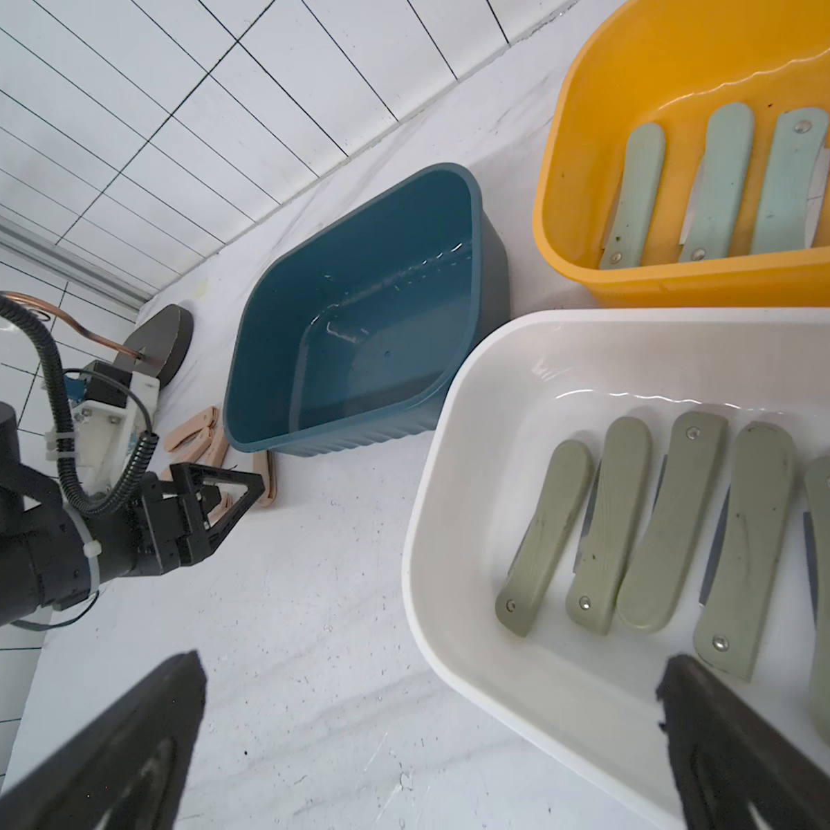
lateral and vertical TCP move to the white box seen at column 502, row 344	Right by 3.5 cm; up by 1.1 cm
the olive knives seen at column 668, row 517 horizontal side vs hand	Right
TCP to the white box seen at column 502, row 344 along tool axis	16.7 cm
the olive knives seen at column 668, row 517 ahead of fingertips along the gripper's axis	11.0 cm
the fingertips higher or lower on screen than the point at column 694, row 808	Higher
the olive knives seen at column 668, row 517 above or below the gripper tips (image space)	Above
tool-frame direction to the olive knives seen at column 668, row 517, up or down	Down
